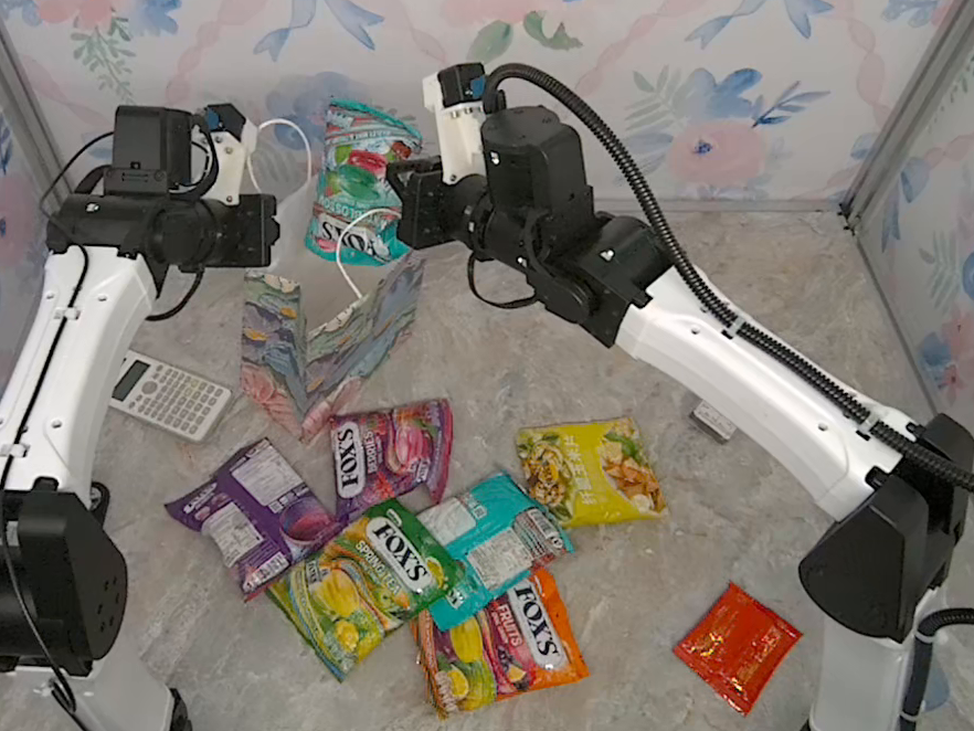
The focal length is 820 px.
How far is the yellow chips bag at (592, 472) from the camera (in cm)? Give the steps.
Actual size: about 15.1 cm
Edge pixels: (529, 482), (656, 461)
Size in the image = sqrt((656 - 529)^2 + (482 - 461)^2) = 129 px
Depth = focal length * actual size / size in the image = 820 * 15.1 / 129 = 96.0 cm
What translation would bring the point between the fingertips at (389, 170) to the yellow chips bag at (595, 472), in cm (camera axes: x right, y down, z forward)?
23.0, 31.7, 18.0
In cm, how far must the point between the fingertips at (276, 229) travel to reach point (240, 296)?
7.8
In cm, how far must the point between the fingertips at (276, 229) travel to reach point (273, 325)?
10.1
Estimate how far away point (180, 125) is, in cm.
65.8
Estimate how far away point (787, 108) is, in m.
1.14
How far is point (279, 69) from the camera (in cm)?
108.9
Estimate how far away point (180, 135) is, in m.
0.66
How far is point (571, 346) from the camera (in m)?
1.08
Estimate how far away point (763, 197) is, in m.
1.27
